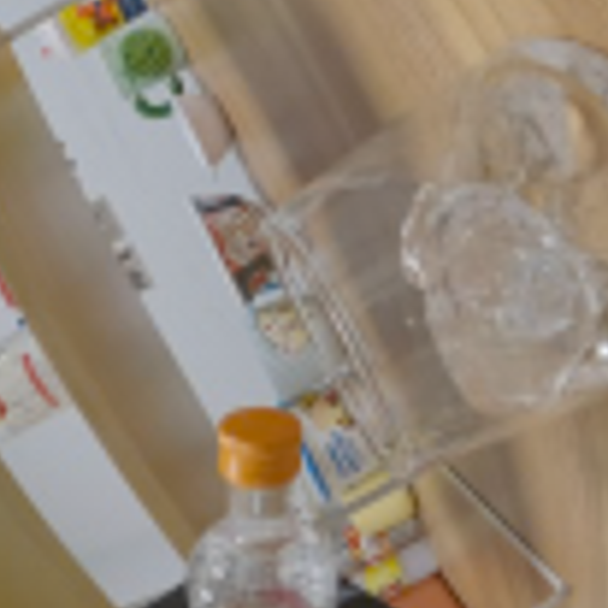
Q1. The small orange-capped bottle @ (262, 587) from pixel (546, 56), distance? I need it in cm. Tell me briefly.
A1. Roughly 12.5 cm.

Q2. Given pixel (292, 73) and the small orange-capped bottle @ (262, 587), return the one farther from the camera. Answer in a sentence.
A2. The more distant is pixel (292, 73).

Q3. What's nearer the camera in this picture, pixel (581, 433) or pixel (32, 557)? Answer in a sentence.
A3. The nearer one is pixel (581, 433).

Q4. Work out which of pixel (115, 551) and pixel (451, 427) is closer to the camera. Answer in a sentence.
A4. Pixel (451, 427) is nearer.

